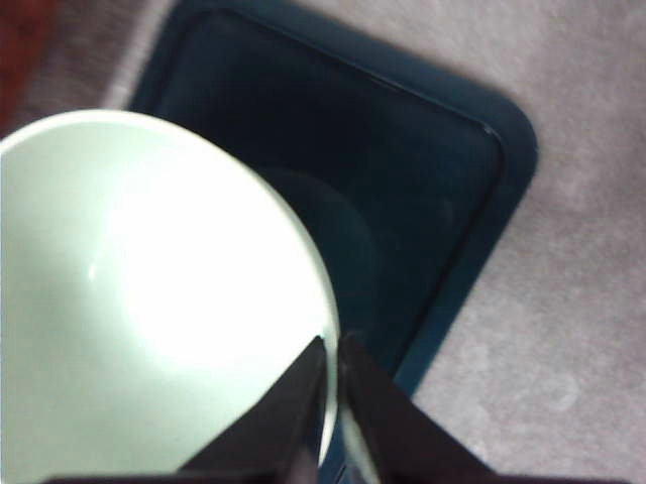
Q: Is the spot at pixel x=110, y=405 more distant from the camera than 10 cm?
A: yes
Q: How far into the scene is the spot at pixel x=454, y=350, counting from the camera?
A: ~18.1 cm
Q: How far is the spot at pixel x=52, y=391 from where the picture was taken?
A: ~15.9 cm
